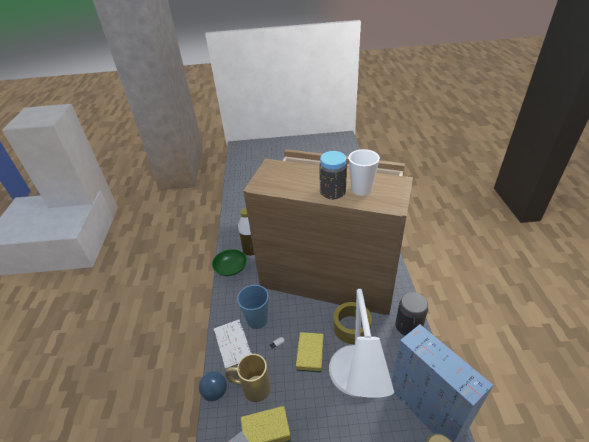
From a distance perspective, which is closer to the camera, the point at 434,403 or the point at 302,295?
the point at 434,403

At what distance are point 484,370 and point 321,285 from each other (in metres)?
1.105

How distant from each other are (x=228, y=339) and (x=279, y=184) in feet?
1.352

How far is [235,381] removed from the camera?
3.124ft

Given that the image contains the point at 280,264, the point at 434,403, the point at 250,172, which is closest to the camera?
the point at 434,403

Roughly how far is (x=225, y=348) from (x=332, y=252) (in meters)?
0.359

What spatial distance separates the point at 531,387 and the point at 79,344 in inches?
82.86

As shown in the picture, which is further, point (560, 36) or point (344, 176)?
point (560, 36)

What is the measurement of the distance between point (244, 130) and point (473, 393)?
4.883 feet

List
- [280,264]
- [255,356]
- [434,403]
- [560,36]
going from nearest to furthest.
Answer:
[434,403] → [255,356] → [280,264] → [560,36]

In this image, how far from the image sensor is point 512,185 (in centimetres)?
249.6

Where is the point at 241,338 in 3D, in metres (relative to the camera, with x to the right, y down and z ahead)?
(-0.135, 0.297, 0.995)

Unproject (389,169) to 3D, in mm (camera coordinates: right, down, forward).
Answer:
(260, -141, 1072)

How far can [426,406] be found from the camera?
0.839 meters

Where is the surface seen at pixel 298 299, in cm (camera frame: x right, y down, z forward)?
(1.2, 23.2, 116.5)

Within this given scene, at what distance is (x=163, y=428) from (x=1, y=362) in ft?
3.057

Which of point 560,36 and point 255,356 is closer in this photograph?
point 255,356

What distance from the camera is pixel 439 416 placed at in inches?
32.01

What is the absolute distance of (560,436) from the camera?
5.016ft

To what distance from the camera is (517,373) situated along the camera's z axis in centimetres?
172.6

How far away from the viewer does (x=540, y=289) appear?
2061 mm

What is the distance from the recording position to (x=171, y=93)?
251.4 cm

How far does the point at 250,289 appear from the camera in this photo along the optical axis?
1.086 meters
